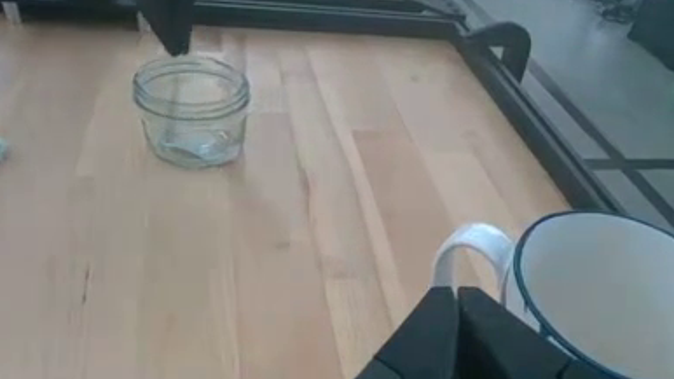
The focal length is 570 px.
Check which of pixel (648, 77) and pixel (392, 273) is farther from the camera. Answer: pixel (648, 77)
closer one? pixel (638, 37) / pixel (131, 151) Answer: pixel (131, 151)
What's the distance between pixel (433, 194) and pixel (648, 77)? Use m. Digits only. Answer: 3.181
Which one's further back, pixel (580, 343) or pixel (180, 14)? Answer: pixel (180, 14)
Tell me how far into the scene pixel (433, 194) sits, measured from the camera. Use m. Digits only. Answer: 0.397
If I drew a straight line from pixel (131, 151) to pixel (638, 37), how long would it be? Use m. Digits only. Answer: 3.759
